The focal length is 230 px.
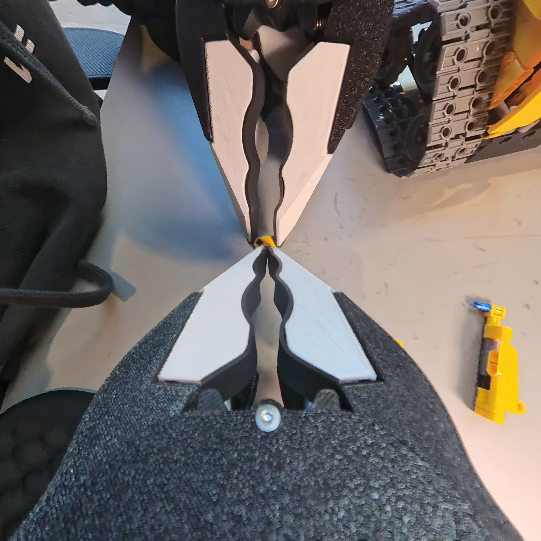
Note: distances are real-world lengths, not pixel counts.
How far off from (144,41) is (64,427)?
323mm

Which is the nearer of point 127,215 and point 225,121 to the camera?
point 225,121

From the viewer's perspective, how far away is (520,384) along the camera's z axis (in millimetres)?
147

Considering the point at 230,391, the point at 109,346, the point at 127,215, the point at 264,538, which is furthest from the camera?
the point at 127,215

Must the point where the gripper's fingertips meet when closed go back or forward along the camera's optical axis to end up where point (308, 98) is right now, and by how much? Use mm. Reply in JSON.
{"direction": "back", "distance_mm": 47}

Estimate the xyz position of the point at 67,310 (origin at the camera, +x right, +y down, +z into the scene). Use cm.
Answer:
(-14.7, 2.9, 16.5)

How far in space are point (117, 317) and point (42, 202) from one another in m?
0.086

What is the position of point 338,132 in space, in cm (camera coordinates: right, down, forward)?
(3.3, -6.6, 10.9)

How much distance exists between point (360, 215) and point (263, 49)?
4.65 inches

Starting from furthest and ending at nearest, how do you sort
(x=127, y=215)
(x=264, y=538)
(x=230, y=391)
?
(x=127, y=215), (x=230, y=391), (x=264, y=538)

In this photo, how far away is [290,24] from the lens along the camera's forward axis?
0.343 ft

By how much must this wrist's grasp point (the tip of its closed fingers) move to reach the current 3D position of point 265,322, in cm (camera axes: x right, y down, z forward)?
(-0.4, 5.1, 0.7)

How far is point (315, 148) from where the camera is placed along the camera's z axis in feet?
0.377

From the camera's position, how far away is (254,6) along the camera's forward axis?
94 mm

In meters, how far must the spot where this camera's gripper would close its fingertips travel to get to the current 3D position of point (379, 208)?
0.094

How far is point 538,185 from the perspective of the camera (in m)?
0.177

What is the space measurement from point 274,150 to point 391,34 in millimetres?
111

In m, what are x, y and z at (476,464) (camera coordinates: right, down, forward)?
(0.125, 0.118, 0.138)

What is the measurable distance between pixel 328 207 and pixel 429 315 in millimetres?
105

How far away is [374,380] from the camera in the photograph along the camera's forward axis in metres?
0.064

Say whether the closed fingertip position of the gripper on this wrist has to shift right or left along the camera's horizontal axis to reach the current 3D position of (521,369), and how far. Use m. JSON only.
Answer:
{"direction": "right", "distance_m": 0.164}

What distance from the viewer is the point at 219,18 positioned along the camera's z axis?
100 millimetres

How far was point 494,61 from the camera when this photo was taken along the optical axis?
12.4cm

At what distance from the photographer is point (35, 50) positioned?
0.135m

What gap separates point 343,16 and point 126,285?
7.56 inches

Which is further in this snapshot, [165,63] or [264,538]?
[165,63]

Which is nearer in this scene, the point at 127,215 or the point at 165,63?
the point at 127,215
